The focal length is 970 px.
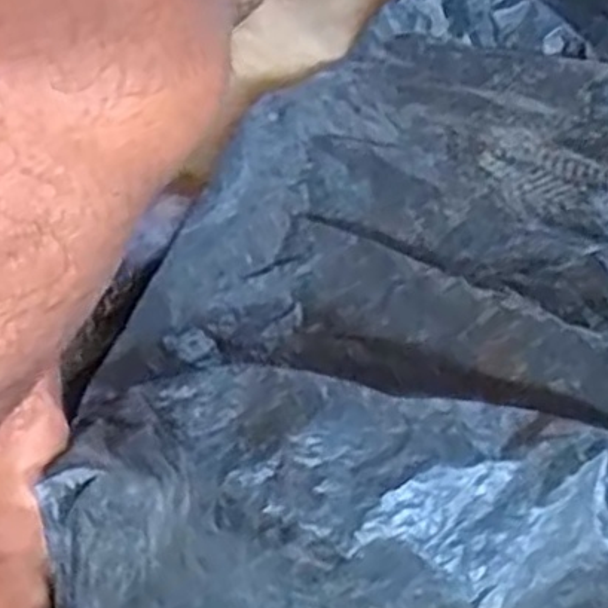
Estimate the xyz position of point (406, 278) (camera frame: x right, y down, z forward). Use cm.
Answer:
(7.7, -1.9, 71.2)

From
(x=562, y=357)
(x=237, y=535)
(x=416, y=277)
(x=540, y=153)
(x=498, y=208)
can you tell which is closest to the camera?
(x=237, y=535)

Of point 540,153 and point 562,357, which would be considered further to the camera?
point 540,153

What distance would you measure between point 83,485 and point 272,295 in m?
0.35

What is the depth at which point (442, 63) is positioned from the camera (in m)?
1.04

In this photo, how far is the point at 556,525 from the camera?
1.743 ft

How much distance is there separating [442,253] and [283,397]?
26.8 cm

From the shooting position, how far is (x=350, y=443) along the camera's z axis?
543 mm

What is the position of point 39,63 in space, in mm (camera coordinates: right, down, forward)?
(-43, -39, 163)

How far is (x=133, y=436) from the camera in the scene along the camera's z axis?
0.49 meters

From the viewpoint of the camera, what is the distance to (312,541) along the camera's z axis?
530 millimetres

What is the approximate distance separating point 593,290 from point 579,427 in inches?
8.77

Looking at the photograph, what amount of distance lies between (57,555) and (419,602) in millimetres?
230

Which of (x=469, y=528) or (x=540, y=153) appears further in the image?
(x=540, y=153)

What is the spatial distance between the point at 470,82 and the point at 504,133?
9.8 cm

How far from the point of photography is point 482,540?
0.53 meters

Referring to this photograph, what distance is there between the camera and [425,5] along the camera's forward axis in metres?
1.08

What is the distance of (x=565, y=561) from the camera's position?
0.54m

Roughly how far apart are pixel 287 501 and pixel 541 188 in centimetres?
46.5

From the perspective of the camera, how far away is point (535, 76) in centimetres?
100.5

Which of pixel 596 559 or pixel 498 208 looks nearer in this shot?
pixel 596 559

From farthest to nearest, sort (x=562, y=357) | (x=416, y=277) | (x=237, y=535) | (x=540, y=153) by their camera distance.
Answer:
(x=540, y=153), (x=416, y=277), (x=562, y=357), (x=237, y=535)

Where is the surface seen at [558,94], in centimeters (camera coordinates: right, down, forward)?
(26.5, -21.8, 98.6)
